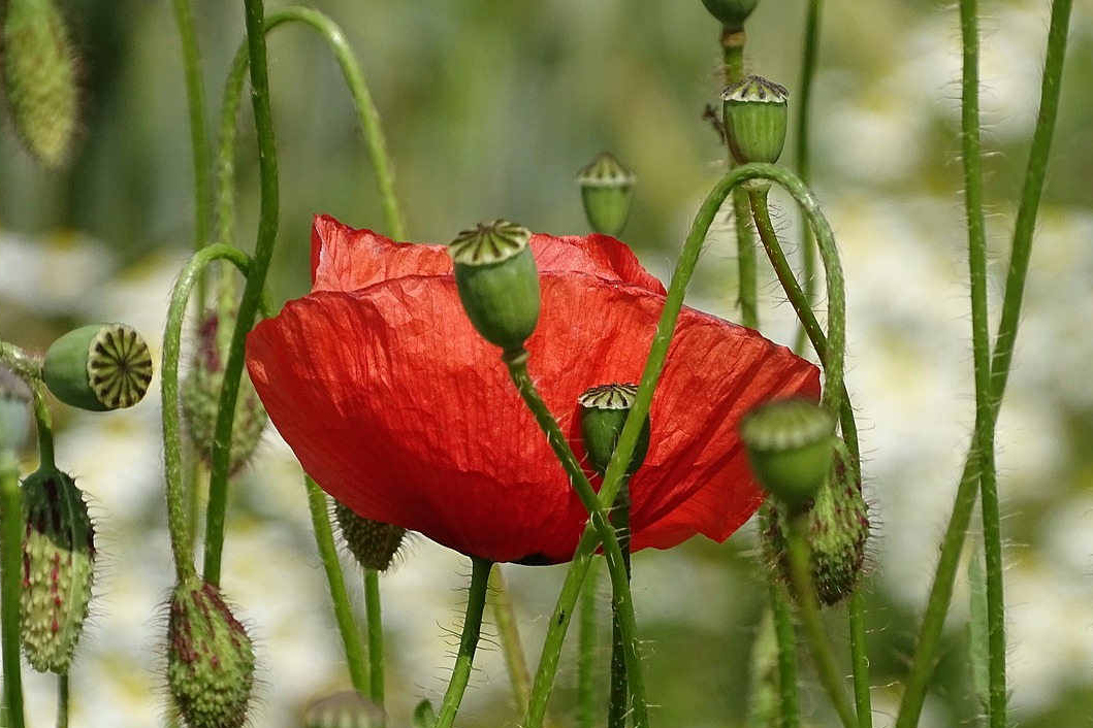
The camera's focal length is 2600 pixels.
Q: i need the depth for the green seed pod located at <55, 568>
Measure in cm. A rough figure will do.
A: 32
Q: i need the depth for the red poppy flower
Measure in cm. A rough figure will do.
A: 30
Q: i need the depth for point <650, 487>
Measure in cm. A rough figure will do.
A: 31
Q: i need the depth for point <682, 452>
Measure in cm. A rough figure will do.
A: 31
